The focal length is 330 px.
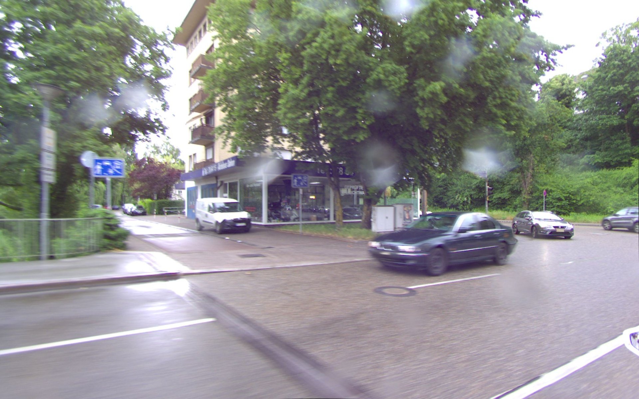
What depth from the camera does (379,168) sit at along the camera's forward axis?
1482 cm

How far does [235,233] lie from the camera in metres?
16.0

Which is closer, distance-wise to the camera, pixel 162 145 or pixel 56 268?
pixel 56 268

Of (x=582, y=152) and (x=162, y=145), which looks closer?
(x=582, y=152)

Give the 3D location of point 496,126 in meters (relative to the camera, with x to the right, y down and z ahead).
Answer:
(5.92, -2.44, 11.08)

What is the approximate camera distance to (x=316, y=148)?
16.6 metres

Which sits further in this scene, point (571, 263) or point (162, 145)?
point (162, 145)

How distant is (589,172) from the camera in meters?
37.6

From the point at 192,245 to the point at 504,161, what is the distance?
3817cm

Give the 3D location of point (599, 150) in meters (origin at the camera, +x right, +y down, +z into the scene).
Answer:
(34.68, -6.20, 40.93)

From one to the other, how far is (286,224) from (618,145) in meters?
43.4

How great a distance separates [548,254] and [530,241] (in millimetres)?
4738

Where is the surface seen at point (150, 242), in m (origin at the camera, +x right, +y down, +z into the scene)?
(-6.10, 1.40, 11.68)

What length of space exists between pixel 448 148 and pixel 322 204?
591 inches

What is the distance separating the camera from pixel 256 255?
9.40 meters

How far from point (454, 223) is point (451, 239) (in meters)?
2.34

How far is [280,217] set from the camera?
810 inches

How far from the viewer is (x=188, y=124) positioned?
109ft

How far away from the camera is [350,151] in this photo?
50.5 ft

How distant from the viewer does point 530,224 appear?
18.2m

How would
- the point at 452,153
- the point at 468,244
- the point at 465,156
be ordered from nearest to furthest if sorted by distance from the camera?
the point at 468,244
the point at 465,156
the point at 452,153

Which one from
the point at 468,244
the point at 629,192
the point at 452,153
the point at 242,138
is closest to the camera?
the point at 468,244

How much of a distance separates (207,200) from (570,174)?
1565 inches
